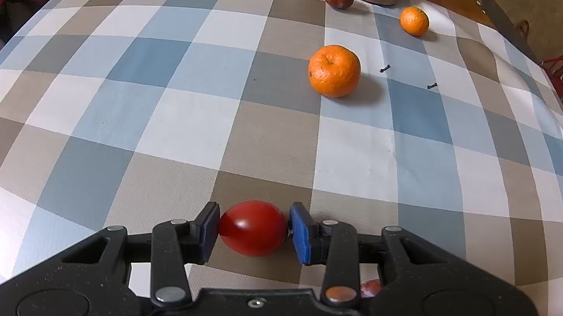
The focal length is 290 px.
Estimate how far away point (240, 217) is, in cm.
14.1
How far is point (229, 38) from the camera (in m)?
0.268
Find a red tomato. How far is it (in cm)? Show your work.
Position in the image: (253, 227)
Edge pixels: (253, 200), (253, 256)
Size in pixels = 256 - 200 = 56 px
Actual size ≈ 2.9 cm
Depth = focal length · actual size / size in pixels = 290 · 2.9 / 56 = 15.0 cm
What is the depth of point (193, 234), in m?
0.107
